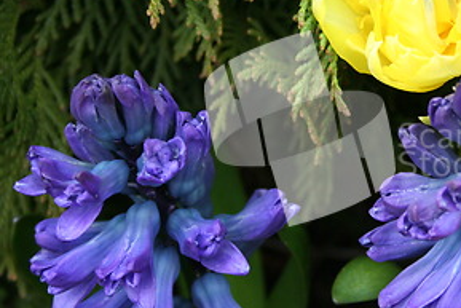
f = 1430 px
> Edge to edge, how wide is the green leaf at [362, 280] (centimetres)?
It's about 1.8 cm across.
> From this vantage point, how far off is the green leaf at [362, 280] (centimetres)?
About 58.2 cm from the camera.
